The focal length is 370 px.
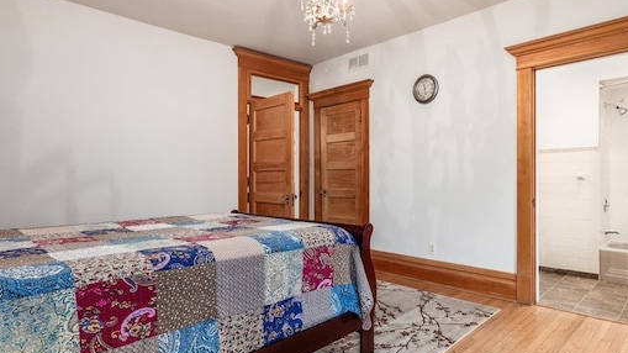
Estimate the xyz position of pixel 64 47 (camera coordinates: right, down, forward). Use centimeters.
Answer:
(-218, -113, 339)

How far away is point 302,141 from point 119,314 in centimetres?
410

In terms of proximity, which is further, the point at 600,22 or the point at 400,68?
the point at 400,68

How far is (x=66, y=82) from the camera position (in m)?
3.40

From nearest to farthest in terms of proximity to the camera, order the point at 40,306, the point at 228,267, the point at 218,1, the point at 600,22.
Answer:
1. the point at 40,306
2. the point at 228,267
3. the point at 600,22
4. the point at 218,1

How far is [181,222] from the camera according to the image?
2.42 metres

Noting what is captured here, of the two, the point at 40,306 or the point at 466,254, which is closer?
the point at 40,306

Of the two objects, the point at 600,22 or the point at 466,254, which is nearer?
the point at 600,22

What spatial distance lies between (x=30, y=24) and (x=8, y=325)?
3114 millimetres

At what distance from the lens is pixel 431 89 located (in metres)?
3.81

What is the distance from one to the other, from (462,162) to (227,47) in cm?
297

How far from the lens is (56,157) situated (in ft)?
11.0

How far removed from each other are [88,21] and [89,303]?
322 centimetres

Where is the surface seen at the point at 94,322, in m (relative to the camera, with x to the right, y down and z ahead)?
(-0.69, 0.46, 1.21)

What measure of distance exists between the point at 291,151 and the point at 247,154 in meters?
0.77

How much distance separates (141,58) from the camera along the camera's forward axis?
3816 millimetres

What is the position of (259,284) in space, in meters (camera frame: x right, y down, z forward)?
(-0.23, 0.47, 1.62)

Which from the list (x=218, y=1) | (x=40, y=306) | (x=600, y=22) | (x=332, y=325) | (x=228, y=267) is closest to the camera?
(x=40, y=306)

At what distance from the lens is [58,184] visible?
3348mm

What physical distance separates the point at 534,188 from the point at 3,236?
12.1 feet

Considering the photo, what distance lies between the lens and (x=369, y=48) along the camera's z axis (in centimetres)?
445

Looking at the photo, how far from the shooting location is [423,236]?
153 inches

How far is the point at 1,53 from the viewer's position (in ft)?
10.2
